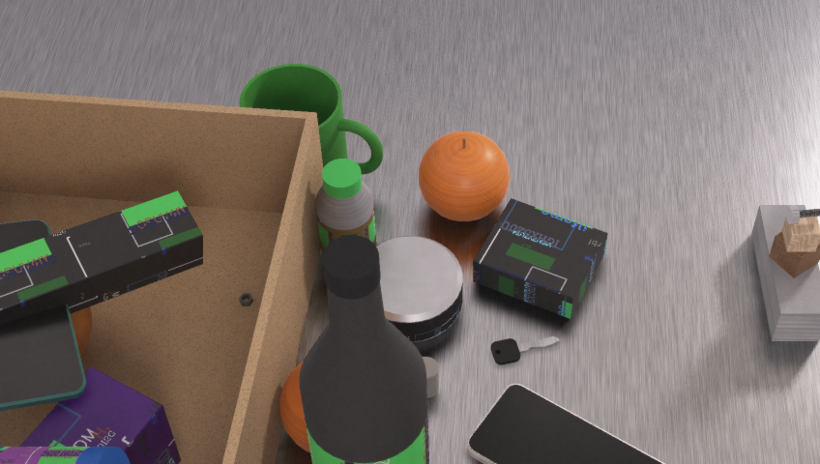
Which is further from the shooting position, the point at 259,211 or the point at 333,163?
the point at 259,211

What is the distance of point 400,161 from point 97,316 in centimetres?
29.1

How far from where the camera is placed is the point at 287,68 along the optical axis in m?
1.08

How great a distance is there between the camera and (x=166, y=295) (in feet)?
3.41

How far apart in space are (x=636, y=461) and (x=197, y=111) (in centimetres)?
42.6

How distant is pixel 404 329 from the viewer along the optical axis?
3.248ft

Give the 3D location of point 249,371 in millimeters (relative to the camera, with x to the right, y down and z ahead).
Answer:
(-106, 92, 852)

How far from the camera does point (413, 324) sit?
0.98 metres

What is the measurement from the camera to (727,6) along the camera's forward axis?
4.093 feet

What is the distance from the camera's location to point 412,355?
756mm

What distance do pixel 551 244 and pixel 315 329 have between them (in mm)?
199

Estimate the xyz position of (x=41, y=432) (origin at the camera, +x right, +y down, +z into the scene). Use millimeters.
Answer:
(-249, 136, 873)

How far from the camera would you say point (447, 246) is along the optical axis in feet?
3.51

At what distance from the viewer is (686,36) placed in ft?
4.01

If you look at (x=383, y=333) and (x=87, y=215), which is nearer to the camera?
(x=383, y=333)

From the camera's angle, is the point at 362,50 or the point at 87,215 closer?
the point at 87,215

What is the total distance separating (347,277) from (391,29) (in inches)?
23.96
